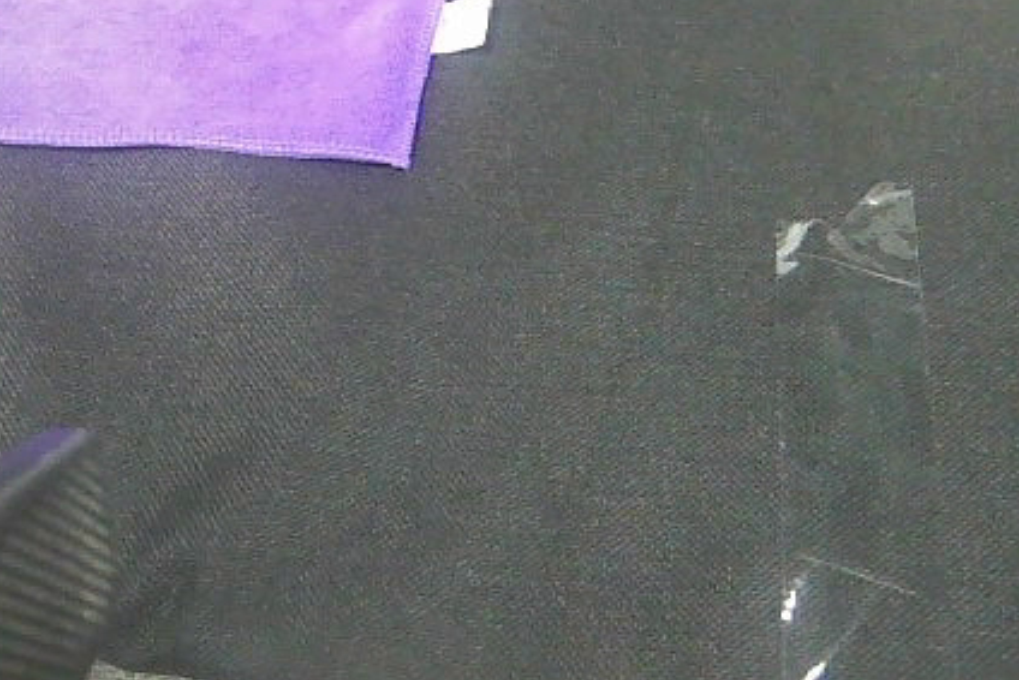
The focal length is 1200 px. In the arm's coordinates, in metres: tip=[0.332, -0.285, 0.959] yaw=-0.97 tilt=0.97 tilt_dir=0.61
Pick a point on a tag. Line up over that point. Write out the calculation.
Tag: pixel (467, 22)
Spot straight below the gripper: below the image
Error right in the image ≈ -0.029 m
Error up in the image ≈ 0.258 m
Image right, in the arm's axes = (cos(yaw), sin(yaw)) = (cos(-0.97), sin(-0.97)) = (0.565, -0.825)
Image up, in the arm's axes = (-sin(yaw), cos(yaw)) = (0.825, 0.565)
Move = error right · image right + error up · image up = -0.029 · (0.565, -0.825) + 0.258 · (0.825, 0.565) = (0.196, 0.170) m
Target = tip + move = (0.332, -0.285) + (0.196, 0.170) = (0.528, -0.115) m
Length of the move = √(0.196² + 0.170²) = 0.259 m
Lined up already (within 0.02 m)? 0.259 ≥ 0.02, so no
